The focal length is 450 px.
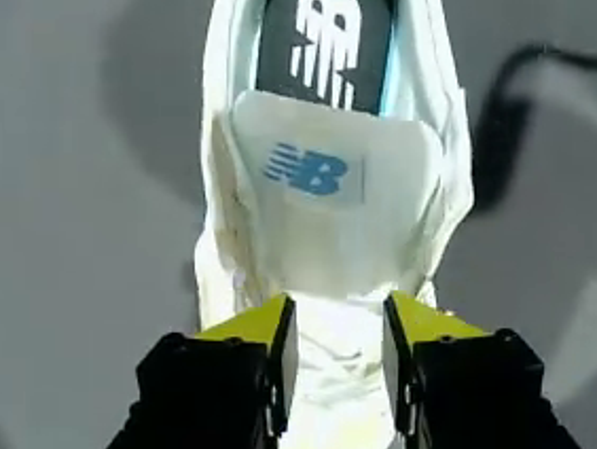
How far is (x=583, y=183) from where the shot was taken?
0.763 feet

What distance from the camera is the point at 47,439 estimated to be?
0.27 m

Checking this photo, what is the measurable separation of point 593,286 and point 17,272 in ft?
1.20

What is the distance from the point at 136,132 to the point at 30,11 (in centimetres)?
10.7

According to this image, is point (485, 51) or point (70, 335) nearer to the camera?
point (485, 51)

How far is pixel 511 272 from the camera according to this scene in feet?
0.80

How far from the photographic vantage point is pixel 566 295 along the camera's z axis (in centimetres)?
24.6

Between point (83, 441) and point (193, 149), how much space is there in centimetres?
22.5

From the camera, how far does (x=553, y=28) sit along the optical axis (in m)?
0.21

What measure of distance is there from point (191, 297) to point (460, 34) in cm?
20.7

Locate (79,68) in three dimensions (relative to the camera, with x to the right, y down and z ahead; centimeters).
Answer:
(-12.6, -8.1, 22.2)

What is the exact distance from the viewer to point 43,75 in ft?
0.73

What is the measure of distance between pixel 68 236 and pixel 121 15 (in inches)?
5.07

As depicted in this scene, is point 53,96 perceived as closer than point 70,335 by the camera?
Yes

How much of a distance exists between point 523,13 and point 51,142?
284 millimetres

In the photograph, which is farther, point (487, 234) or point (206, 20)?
point (487, 234)

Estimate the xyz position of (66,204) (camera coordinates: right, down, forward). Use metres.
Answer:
(-0.134, -0.006, 0.237)

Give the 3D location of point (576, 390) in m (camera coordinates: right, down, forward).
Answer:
(0.189, 0.129, 0.260)

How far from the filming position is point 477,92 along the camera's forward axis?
223 millimetres

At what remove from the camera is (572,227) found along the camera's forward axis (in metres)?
0.24

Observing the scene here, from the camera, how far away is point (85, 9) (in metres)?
0.22
